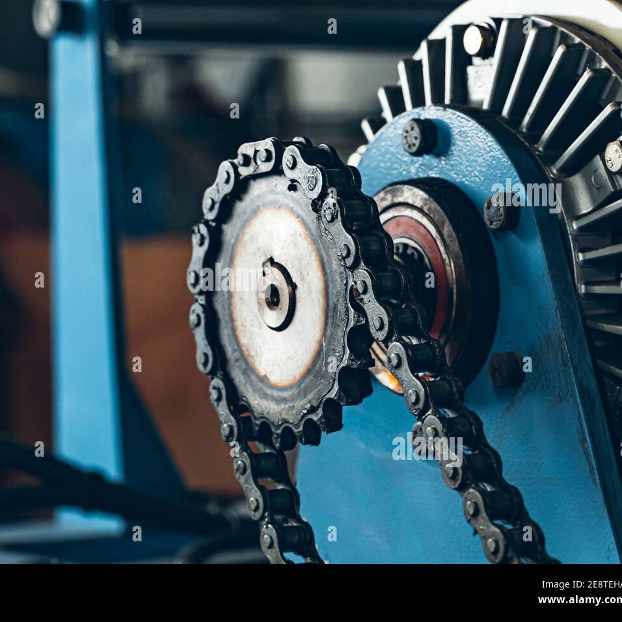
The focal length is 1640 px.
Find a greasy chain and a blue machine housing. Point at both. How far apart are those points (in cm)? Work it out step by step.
Greasy chain: at (384, 328), depth ≈ 69.7 cm
Blue machine housing: at (514, 418), depth ≈ 75.1 cm
Gap across the image ≈ 7.7 cm
Depth gap = 75.1 - 69.7 = 5.4 cm
Straight-line distance = √(gap across the image² + depth gap²) = √(7.7² + 5.4²) = 9.4 cm
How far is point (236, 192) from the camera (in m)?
0.758
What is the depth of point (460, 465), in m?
0.703
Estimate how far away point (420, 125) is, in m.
0.777
